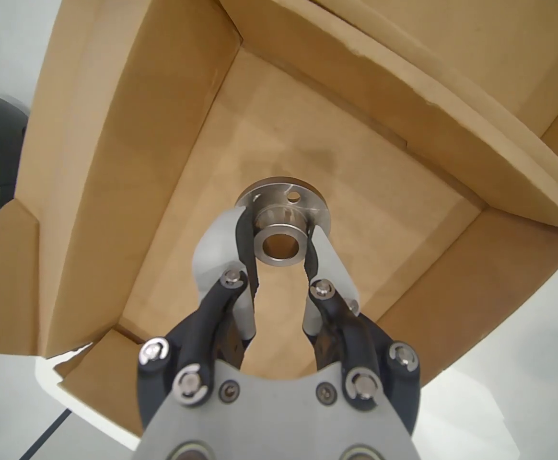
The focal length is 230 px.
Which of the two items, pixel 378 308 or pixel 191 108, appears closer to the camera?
pixel 191 108

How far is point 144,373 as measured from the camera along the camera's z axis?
6.5 centimetres

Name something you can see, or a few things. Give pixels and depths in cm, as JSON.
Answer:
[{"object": "flanged bushing", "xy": [285, 203], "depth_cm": 12.2}]

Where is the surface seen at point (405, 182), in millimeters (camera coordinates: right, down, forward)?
(88, -33, 158)

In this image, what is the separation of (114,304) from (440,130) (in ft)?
0.939

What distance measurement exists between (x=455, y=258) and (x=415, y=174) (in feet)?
0.212

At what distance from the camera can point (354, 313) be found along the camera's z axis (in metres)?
0.084

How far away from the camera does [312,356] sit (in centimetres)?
21.3

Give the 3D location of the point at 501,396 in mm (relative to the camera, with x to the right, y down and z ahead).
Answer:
(218, 162, 201)

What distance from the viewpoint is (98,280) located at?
0.591ft

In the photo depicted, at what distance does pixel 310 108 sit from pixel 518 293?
16.0 centimetres

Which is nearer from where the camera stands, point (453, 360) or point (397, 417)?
point (397, 417)

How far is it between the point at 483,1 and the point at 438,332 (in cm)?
20.8

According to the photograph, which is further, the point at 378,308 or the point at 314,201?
the point at 378,308

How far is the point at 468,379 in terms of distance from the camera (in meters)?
0.200

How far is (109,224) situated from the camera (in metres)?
0.156

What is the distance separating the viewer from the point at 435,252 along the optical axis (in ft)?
0.552

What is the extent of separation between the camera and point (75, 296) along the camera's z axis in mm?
172
